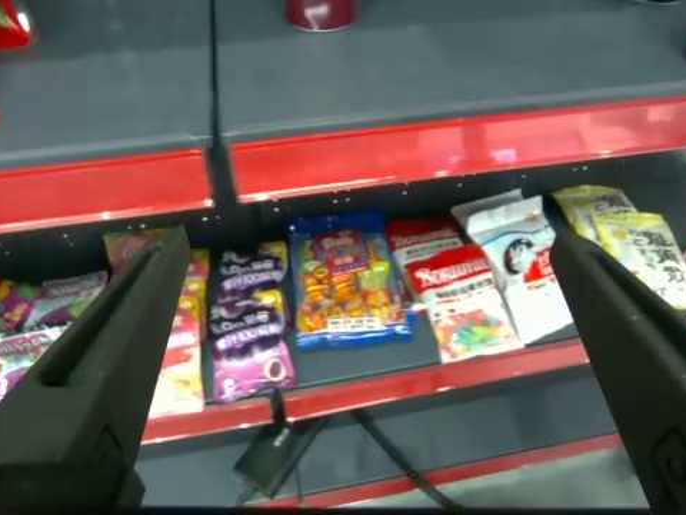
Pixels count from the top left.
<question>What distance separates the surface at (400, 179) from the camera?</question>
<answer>34.2 centimeters, roughly.</answer>
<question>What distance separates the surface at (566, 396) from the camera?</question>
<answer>102.2 centimeters, roughly.</answer>
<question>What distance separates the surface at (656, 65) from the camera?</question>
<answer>37.6 centimeters, roughly.</answer>
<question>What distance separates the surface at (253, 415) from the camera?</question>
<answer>63.1 centimeters, roughly.</answer>
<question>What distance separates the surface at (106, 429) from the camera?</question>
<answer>7.8 centimeters, roughly.</answer>
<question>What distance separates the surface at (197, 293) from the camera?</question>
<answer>69.3 centimeters, roughly.</answer>
